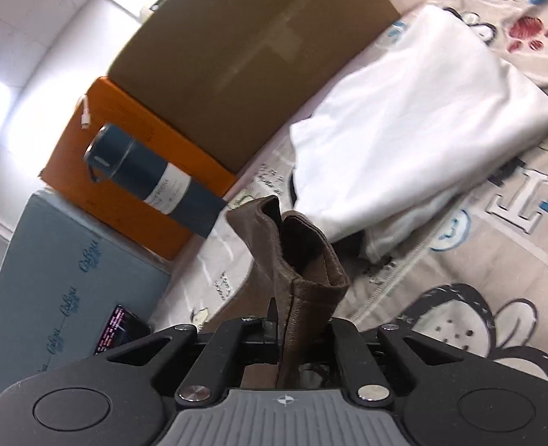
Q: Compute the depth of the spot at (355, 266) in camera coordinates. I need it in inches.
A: 8.3 in
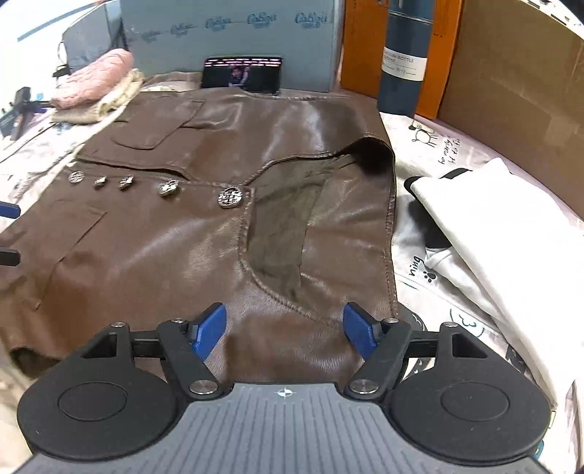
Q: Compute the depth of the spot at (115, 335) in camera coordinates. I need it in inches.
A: 3.0 in
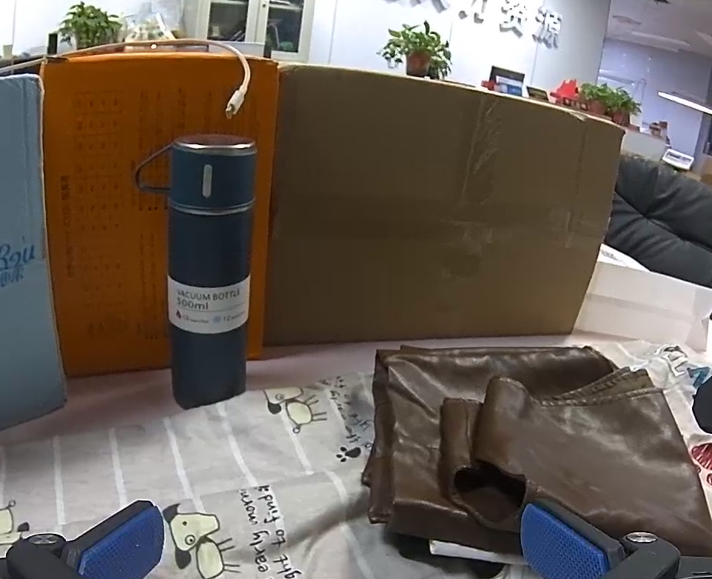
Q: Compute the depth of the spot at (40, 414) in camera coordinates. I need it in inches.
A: 15.8 in
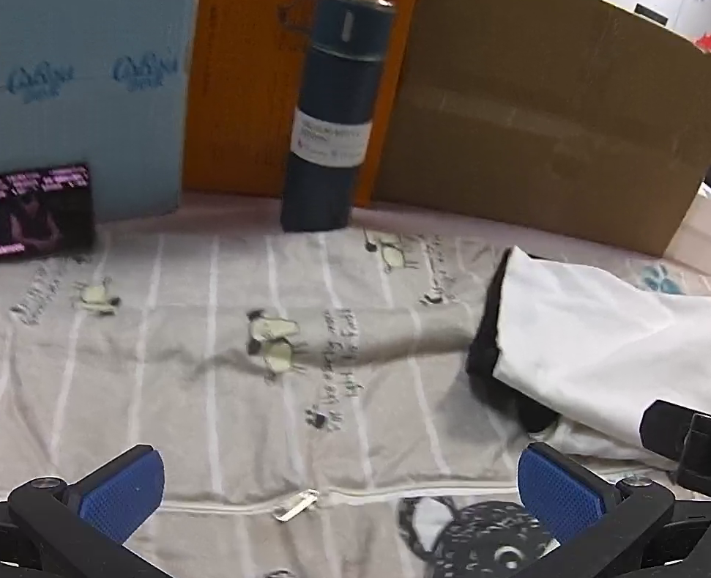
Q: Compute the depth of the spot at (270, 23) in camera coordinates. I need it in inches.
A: 17.6 in
